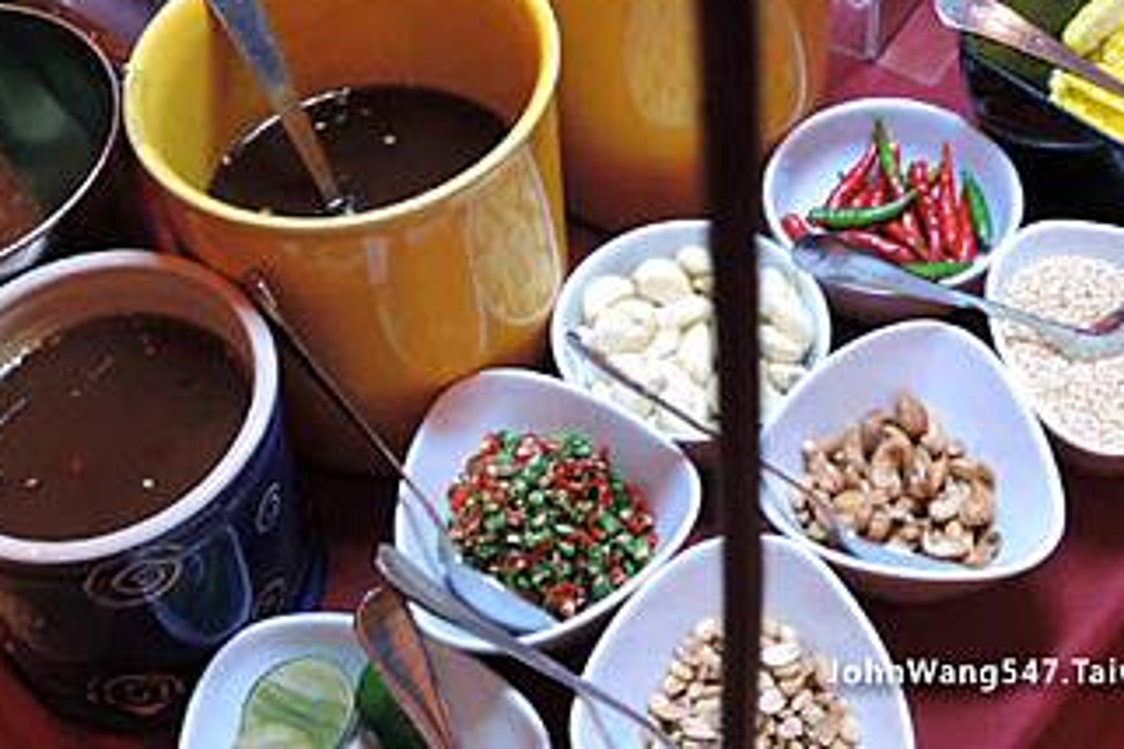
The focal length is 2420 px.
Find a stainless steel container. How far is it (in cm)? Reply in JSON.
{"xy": [29, 131], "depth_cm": 95.6}
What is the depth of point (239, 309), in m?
0.833
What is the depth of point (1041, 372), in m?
0.944
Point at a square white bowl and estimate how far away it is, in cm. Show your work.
Pixel: (961, 414)
Endpoints: (814, 372), (1059, 544)
Size in the image = sqrt((1059 - 814)**2 + (544 - 372)**2) = 299 px
Physical size ~ 11.5 cm
Distance = focal length * physical size / size in the image = 2420 * 11.5 / 299 = 93.1 cm
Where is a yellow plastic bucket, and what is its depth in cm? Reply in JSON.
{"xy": [400, 253], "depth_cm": 82.9}
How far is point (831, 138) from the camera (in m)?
1.029
